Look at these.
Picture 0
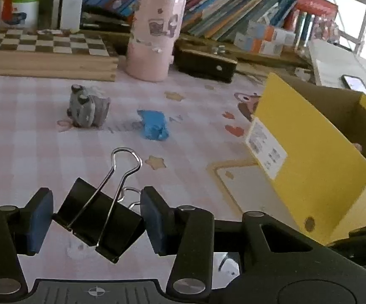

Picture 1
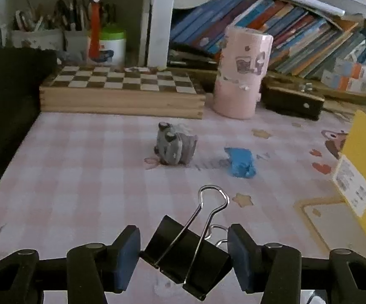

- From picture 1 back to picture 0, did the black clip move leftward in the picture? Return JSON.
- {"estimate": "yes"}
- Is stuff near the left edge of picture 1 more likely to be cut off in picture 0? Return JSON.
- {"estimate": "yes"}
